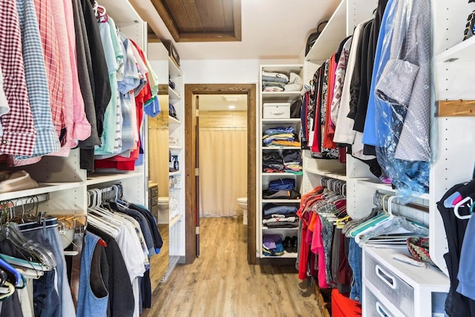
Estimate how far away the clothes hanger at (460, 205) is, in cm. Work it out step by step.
Endpoints: (466, 197), (466, 219)
Physical size ≈ 6.0 cm
Size in the image = 219 - 197 = 22 px
Focal length ≈ 250 px
Distance from the camera = focal length * physical size / size in the image = 250 * 6.0 / 22 = 68.2 cm
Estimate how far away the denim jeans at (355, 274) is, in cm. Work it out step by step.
Endpoints: (354, 238), (353, 300)
Physical size ≈ 33.0 cm
Size in the image = sqrt((354 - 353)^2 + (300 - 238)^2) = 62 px
Distance from the camera = focal length * physical size / size in the image = 250 * 33.0 / 62 = 133.1 cm
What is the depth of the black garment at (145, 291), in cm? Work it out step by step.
Endpoints: (146, 270), (149, 308)
Physical size ≈ 23.7 cm
Size in the image = sqrt((149 - 146)^2 + (308 - 270)^2) = 38 px
Distance from the camera = focal length * physical size / size in the image = 250 * 23.7 / 38 = 155.9 cm
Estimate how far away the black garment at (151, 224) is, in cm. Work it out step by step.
Endpoints: (130, 203), (159, 252)
Physical size ≈ 37.6 cm
Size in the image = sqrt((159 - 130)^2 + (252 - 203)^2) = 57 px
Distance from the camera = focal length * physical size / size in the image = 250 * 37.6 / 57 = 164.9 cm
